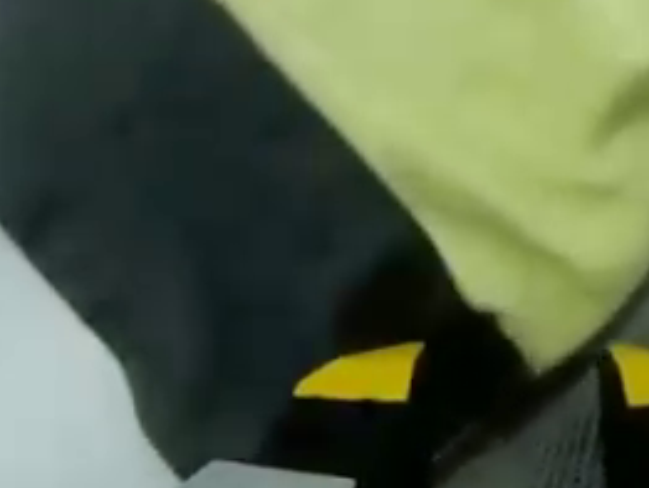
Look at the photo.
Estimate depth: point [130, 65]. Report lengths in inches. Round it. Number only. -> 6
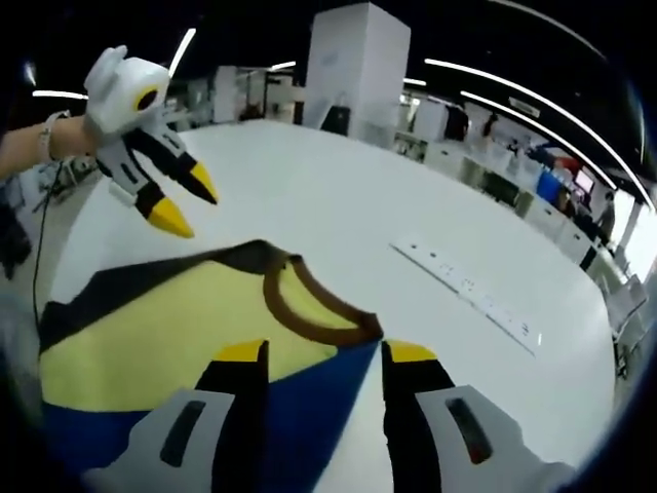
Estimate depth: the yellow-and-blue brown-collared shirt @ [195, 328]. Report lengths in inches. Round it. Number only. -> 7
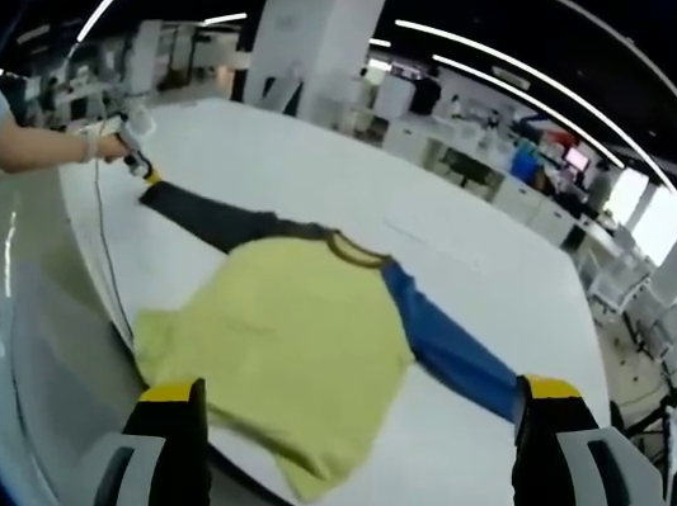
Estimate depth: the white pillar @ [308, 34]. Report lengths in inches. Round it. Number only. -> 85
